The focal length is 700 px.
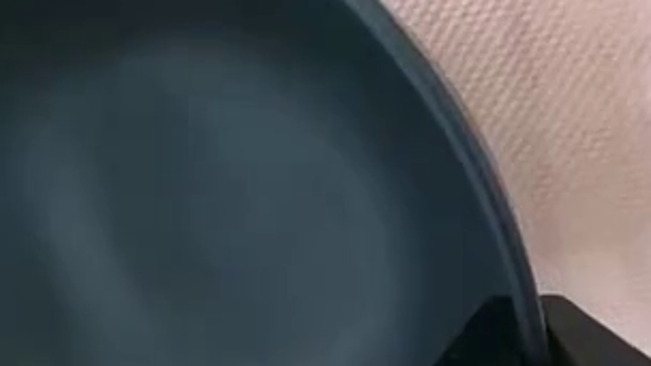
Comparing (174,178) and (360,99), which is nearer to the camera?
(360,99)

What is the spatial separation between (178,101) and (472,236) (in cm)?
6.2

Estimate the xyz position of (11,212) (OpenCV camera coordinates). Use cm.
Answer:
(-6.2, 0.6, 15.4)

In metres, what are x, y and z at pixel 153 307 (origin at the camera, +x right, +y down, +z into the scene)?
(-0.035, 0.026, 0.154)

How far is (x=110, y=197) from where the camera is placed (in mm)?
151

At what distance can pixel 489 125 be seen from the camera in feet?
0.491

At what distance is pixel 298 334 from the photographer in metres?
0.145

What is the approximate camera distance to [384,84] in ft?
0.394

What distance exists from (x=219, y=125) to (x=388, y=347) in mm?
54

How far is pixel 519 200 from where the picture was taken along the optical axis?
15.1cm

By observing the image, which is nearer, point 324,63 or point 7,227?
point 324,63

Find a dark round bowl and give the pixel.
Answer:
(99, 227)

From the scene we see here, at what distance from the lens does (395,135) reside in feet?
0.410

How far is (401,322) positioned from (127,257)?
0.193 ft

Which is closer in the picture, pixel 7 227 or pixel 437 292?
pixel 437 292

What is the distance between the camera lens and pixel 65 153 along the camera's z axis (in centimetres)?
15.0

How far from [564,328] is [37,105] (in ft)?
0.360

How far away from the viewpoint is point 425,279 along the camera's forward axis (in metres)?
0.130
